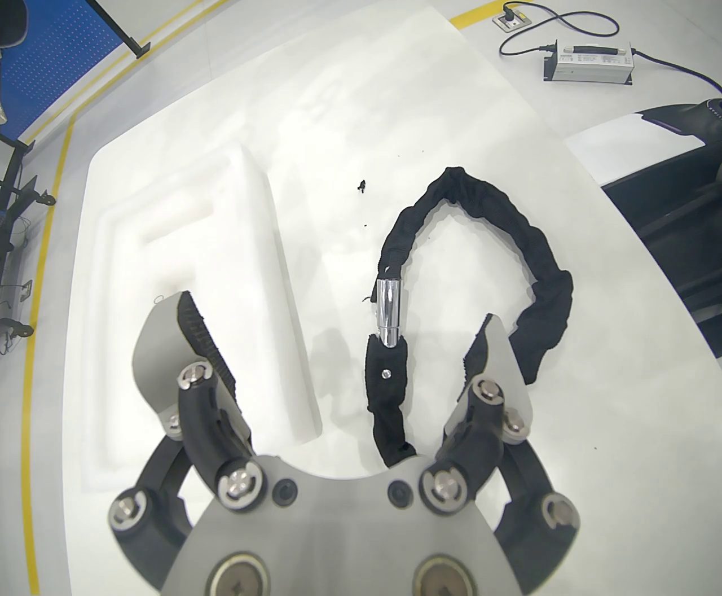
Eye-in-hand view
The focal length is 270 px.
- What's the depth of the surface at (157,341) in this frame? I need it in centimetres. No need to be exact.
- 9 centimetres.
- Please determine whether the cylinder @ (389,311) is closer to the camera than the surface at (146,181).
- Yes.
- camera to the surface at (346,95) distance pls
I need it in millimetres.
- 322 millimetres.
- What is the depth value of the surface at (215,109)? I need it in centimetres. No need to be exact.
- 38 centimetres.
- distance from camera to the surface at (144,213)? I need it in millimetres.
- 301 millimetres.
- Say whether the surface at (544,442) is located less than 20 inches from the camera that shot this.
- Yes.
